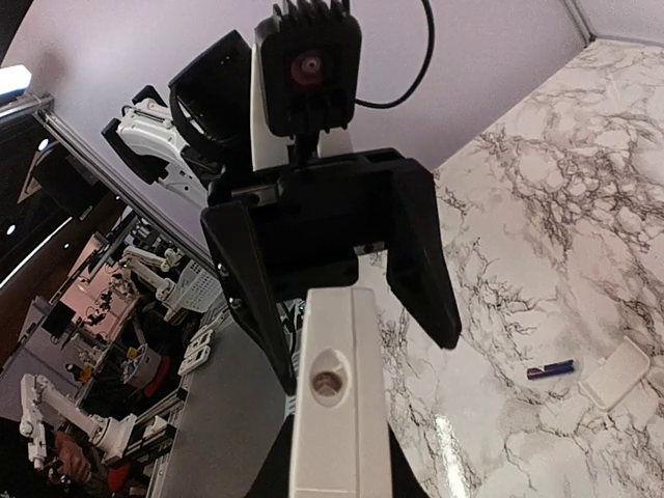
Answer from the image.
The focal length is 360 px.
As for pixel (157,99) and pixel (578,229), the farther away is pixel (157,99).
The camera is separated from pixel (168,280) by 136 centimeters.
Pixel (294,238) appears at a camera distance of 18 centimeters.
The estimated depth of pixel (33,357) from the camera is 263 centimeters.
